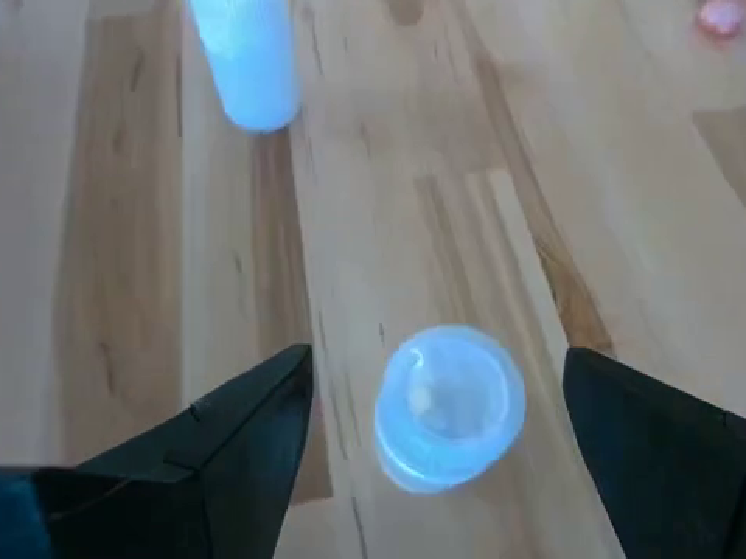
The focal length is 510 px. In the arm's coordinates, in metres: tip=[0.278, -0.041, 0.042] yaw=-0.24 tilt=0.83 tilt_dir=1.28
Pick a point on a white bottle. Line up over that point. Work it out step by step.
White bottle: at (246, 25)
Spot straight below the gripper: (425, 430)
Offset right in the image ≈ -0.062 m
Offset up in the image ≈ 0.123 m
Image right, in the arm's axes = (cos(yaw), sin(yaw)) = (cos(-0.24), sin(-0.24)) = (0.971, -0.238)
Image up, in the arm's axes = (-sin(yaw), cos(yaw)) = (0.238, 0.971)
Move = offset right * image right + offset up * image up = -0.062 * (0.971, -0.238) + 0.123 * (0.238, 0.971) = (-0.031, 0.134) m
Goal = tip + move = (0.278, -0.041) + (-0.031, 0.134) = (0.247, 0.093) m
Length of the move = sqrt((-0.031)^2 + 0.134^2) = 0.138 m
Lined up before the move (within 0.02 m)? 0.138 >= 0.02, so no
